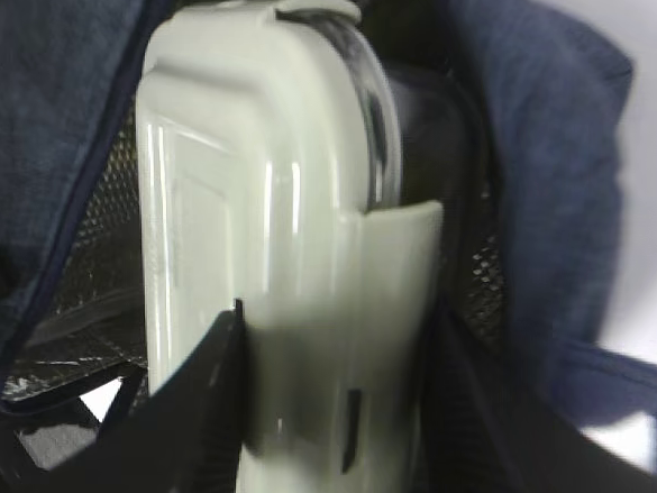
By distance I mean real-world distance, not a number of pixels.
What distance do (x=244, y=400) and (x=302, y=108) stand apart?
0.056m

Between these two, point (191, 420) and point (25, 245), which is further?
point (25, 245)

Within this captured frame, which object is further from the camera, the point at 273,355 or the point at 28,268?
the point at 28,268

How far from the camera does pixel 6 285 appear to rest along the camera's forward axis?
19.1 centimetres

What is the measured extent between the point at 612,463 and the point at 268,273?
61mm

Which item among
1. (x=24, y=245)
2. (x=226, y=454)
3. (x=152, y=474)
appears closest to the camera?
(x=152, y=474)

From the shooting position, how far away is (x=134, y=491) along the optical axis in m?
0.061

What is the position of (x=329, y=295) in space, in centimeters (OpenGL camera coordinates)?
(0.0, -0.9, -9.7)

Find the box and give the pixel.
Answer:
[259, 206]

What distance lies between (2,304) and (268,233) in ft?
0.459

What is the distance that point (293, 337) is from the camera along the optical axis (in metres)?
0.101

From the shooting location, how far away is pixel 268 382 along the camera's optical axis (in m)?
0.107

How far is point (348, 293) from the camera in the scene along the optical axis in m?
0.096

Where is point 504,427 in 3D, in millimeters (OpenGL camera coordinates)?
(24, -24, -75)

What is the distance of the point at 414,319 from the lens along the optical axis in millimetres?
103

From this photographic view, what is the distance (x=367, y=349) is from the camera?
0.099 metres

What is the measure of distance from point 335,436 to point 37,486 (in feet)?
0.179

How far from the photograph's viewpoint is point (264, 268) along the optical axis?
0.336ft
